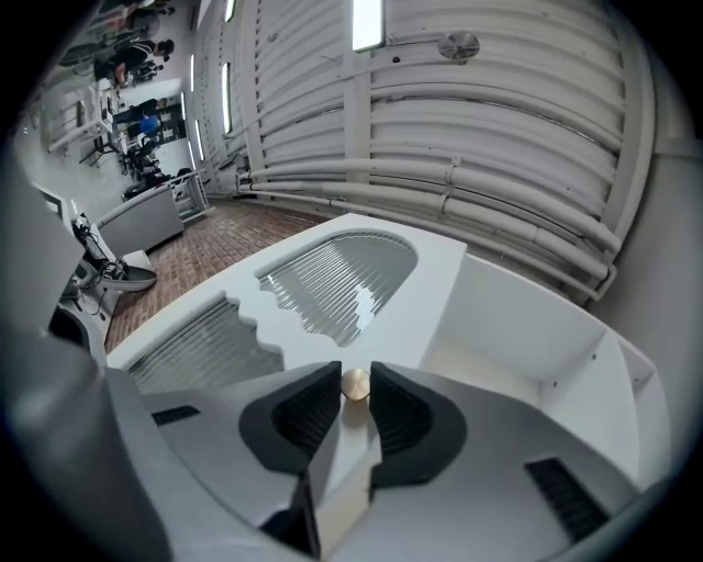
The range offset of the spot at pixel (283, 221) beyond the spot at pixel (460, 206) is 65 cm.
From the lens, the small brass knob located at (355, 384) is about 11 cm away.
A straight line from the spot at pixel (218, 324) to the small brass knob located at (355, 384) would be 17 cm long.
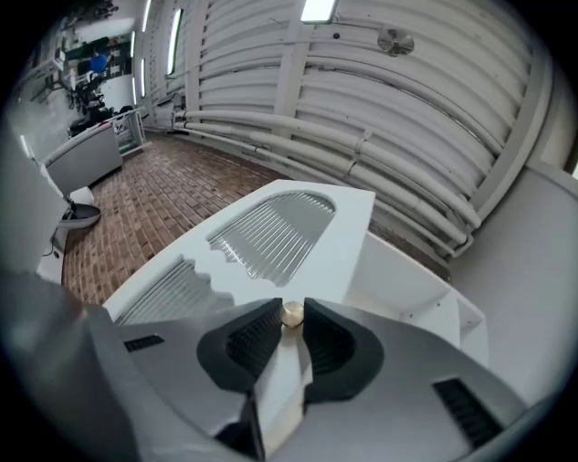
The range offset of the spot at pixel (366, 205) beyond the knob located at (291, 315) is 14 cm.
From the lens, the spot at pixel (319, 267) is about 15 cm away.
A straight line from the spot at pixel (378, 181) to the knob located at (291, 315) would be 93 cm long.
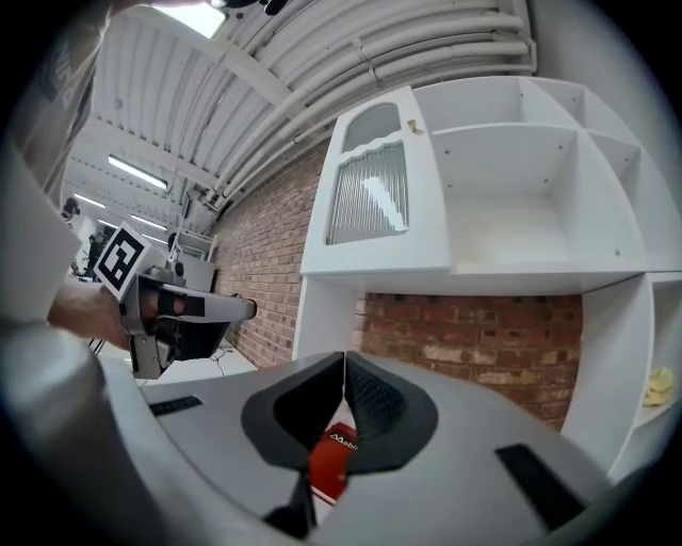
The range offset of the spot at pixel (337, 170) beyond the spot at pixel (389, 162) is 8 cm.
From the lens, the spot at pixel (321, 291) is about 40 cm away.
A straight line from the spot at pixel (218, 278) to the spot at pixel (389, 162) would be 227 cm long.
